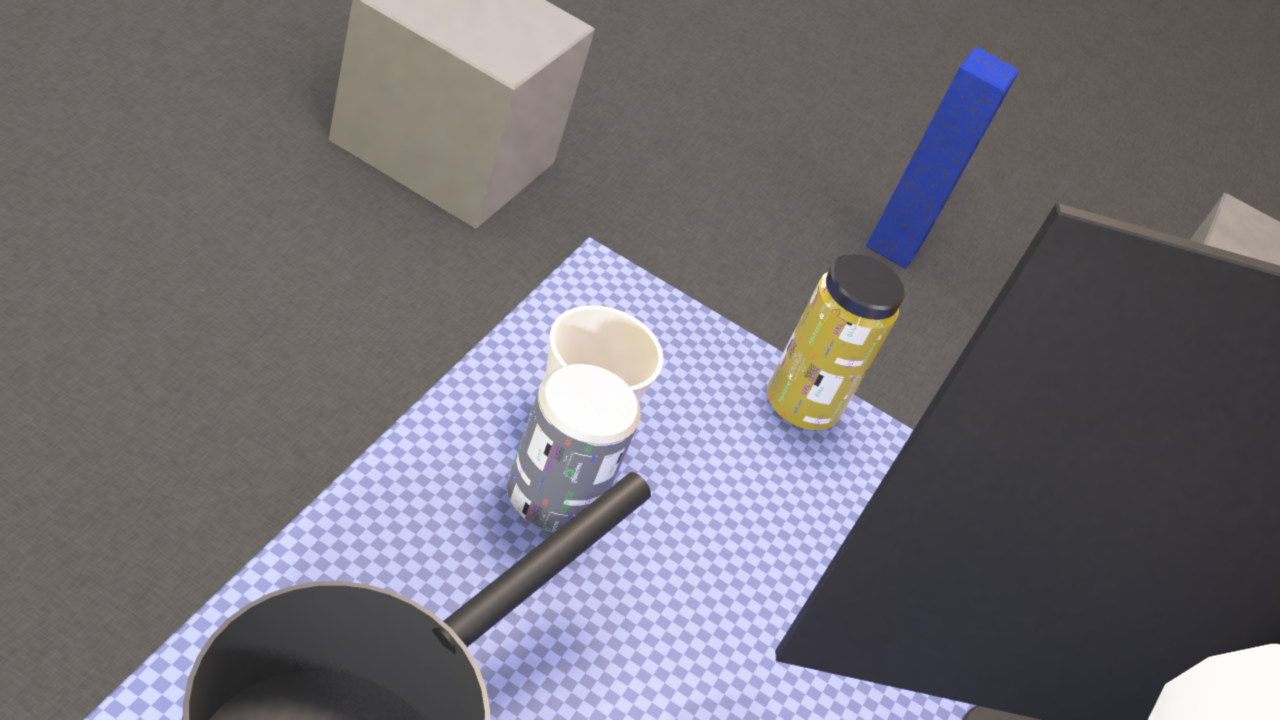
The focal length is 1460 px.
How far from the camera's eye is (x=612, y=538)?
1079 millimetres

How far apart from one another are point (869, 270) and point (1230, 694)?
61.9 cm

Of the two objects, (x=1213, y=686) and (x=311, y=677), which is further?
(x=311, y=677)

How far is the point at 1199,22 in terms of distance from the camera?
3.758 metres

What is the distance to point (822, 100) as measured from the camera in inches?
117.09

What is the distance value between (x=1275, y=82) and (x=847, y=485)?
115.85 inches

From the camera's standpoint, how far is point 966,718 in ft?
3.428

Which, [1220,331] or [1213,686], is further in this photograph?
[1220,331]

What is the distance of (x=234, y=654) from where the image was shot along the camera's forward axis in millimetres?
864

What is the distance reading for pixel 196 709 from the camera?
0.845 m

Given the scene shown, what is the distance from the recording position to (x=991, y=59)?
2.432 metres

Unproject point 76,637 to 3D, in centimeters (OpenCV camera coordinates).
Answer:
(-65.6, 32.3, 169.4)

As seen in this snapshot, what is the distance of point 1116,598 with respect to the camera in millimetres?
825

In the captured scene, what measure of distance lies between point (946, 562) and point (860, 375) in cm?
38.0

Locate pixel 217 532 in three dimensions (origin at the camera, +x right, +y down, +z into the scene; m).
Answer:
(-0.536, 0.219, 1.848)

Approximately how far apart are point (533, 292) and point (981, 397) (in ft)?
1.925

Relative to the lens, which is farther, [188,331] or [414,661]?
[188,331]
